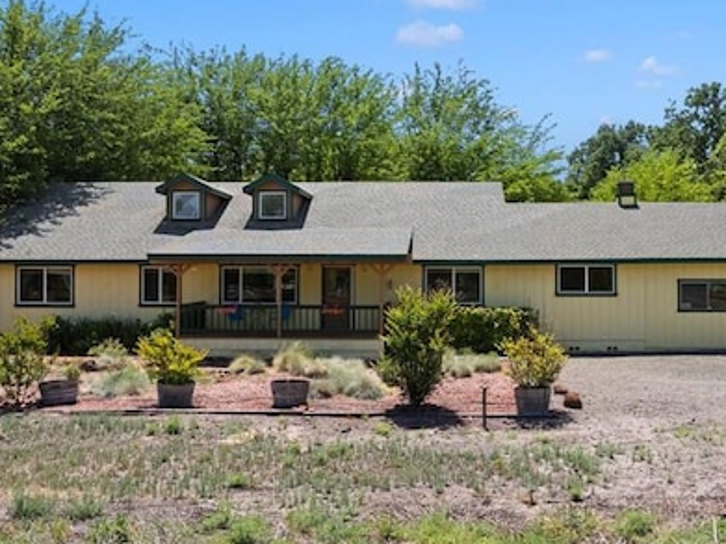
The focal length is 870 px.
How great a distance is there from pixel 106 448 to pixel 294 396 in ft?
11.5

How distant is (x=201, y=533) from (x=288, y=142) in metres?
32.1

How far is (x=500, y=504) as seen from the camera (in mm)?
8471

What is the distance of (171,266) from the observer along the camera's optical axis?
22.7 m

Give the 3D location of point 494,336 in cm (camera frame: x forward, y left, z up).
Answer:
(2167, -331, -163)

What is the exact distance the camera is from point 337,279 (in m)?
24.3

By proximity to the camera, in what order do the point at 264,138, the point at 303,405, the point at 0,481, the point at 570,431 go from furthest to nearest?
the point at 264,138
the point at 303,405
the point at 570,431
the point at 0,481

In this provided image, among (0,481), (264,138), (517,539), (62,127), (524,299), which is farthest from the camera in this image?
(264,138)

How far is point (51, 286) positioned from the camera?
24694 millimetres

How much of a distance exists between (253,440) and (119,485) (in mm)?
2529

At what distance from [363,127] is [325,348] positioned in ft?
65.4

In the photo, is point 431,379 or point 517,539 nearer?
point 517,539

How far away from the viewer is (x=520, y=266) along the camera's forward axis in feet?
75.8

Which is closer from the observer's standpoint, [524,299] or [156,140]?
[524,299]

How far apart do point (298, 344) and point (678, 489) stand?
13.0m

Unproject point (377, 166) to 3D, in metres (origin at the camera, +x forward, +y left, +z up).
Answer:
(39.85, -0.70, 4.84)

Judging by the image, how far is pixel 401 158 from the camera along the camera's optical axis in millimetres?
40607

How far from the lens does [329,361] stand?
18.7 metres

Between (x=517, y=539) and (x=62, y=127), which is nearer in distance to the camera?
(x=517, y=539)

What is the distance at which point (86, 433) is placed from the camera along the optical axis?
12.5 meters

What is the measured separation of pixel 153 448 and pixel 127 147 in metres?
22.8

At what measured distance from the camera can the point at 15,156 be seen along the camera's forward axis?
92.2 ft

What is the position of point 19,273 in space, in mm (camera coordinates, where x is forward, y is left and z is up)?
(24724, 9279, -39)
